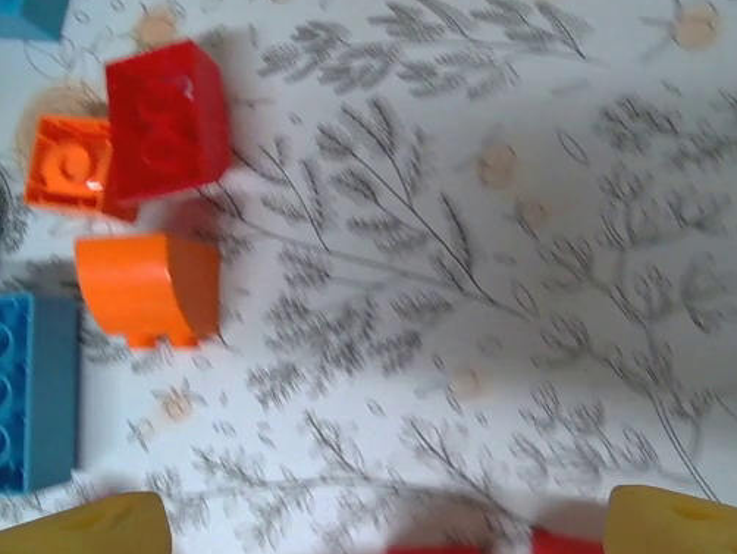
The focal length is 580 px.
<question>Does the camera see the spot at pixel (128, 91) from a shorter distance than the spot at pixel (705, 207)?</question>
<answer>no</answer>
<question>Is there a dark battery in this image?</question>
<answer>no</answer>
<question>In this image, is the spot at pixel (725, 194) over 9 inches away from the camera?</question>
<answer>no</answer>
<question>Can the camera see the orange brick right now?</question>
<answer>yes</answer>
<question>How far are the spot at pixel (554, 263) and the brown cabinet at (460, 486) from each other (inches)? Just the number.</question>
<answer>no brown cabinet in view</answer>
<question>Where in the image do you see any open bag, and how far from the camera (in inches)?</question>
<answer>not visible</answer>
